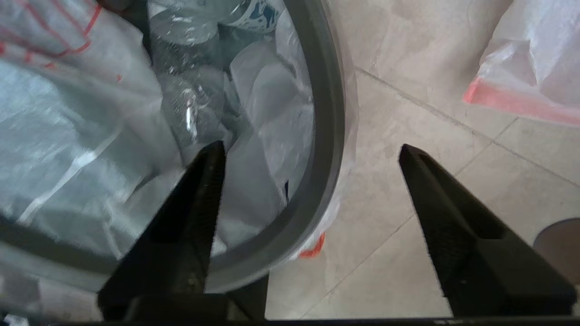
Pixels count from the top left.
(1) dist the point at (380, 45) to the point at (563, 73)? In mm, please. Roughly is fine. Digits only.
Solution: 187
(2) distance camera the point at (301, 265)
In mm, please. Roughly is fine. Digits only.
Solution: 635
(3) From this vantage point, how far off is the point at (380, 45)? In mm, please. Roughly is fine. Digits only.
Solution: 373
(4) From where the camera sits, does the point at (401, 131) lie nearer than the point at (357, 232)? (yes/no)
Solution: Yes.
